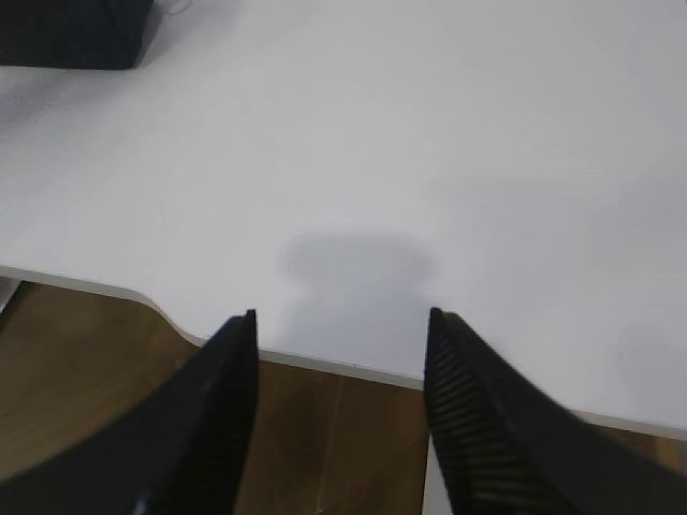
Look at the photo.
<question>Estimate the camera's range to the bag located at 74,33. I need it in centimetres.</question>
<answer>45.1 cm</answer>
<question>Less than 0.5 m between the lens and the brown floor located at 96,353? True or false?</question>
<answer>false</answer>
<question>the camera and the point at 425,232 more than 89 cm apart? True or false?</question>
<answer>false</answer>
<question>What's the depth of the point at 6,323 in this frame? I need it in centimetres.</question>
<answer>122.3 cm</answer>
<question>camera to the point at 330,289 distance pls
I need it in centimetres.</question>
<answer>35.1 cm</answer>
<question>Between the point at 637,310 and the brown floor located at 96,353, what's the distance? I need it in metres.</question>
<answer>1.143 m</answer>
